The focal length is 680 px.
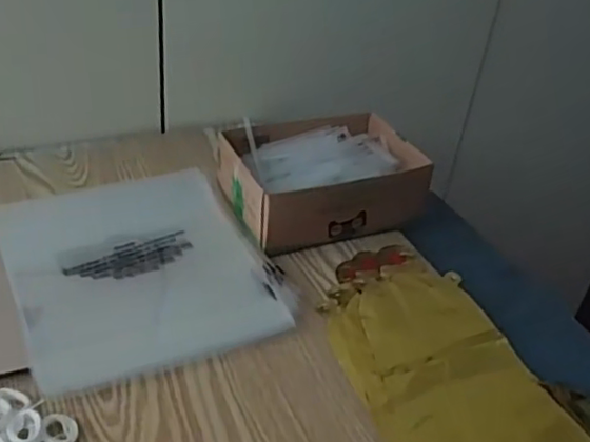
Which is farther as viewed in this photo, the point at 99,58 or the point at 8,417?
the point at 99,58

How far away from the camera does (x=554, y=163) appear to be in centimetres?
121.9

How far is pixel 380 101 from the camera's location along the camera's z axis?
3.236ft

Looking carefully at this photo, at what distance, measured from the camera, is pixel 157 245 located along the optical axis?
62.5cm

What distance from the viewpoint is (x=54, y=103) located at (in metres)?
0.790

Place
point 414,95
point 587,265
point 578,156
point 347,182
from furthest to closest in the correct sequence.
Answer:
point 587,265
point 578,156
point 414,95
point 347,182

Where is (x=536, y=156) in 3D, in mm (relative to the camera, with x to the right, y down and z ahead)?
(424, -114, 1203)

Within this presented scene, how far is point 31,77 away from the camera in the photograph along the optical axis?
77.1cm

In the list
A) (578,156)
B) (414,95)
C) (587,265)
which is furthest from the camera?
(587,265)

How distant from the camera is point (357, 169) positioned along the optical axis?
2.184 ft

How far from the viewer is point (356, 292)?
0.618 m

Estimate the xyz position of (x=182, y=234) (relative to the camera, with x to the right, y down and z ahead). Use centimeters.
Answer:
(-10.6, 1.2, 64.0)

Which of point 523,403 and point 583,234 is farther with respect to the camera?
point 583,234

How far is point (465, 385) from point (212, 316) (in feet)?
0.689

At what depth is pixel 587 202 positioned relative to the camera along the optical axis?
1.290 meters

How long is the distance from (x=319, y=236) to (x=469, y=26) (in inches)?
17.49

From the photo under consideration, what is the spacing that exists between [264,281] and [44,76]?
38.0 cm

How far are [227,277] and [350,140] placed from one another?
0.724 ft

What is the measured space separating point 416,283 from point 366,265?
50 mm

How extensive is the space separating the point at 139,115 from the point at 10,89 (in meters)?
0.146

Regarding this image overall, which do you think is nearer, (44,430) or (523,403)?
(44,430)

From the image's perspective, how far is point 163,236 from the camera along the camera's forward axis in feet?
2.083

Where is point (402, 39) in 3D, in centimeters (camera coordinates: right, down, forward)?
(14.9, -25.1, 94.5)
